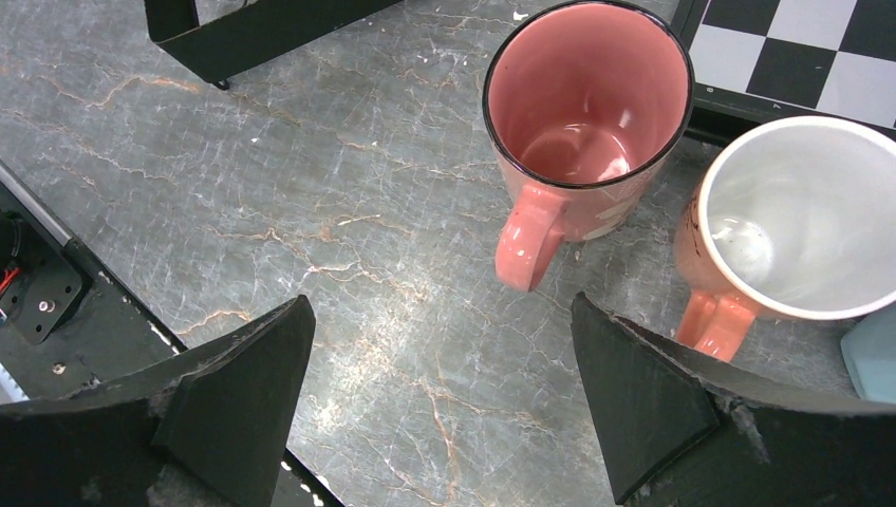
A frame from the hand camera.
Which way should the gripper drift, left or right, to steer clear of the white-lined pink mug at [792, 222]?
left
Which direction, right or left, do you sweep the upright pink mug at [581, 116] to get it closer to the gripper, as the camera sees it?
left
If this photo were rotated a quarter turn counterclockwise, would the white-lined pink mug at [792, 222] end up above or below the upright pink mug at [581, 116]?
above
